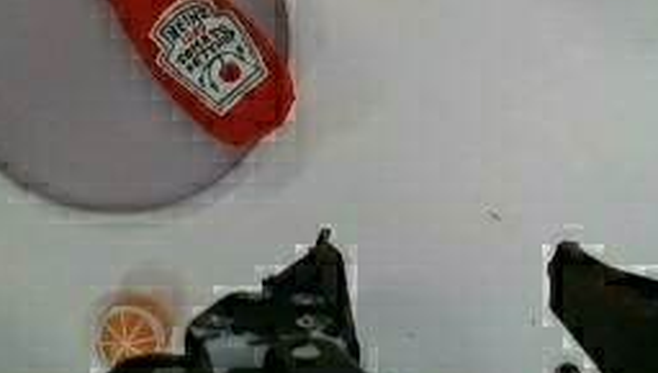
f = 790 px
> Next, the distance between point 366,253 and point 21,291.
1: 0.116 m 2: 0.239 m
2
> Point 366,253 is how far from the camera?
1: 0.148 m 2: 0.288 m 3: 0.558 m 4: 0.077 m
3
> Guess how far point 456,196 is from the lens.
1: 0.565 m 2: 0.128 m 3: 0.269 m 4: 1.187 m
1
